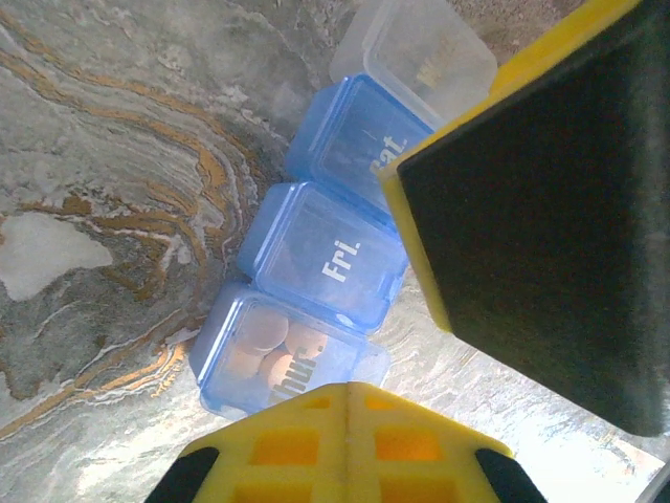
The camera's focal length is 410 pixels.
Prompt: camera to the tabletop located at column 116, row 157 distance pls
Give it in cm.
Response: 9.5

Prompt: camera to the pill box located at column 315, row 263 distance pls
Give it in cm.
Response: 9.8

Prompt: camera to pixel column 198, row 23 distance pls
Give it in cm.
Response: 9.8

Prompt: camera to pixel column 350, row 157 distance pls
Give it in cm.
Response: 9.8

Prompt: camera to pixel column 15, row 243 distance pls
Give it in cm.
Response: 8.8

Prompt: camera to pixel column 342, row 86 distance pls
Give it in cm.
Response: 9.6

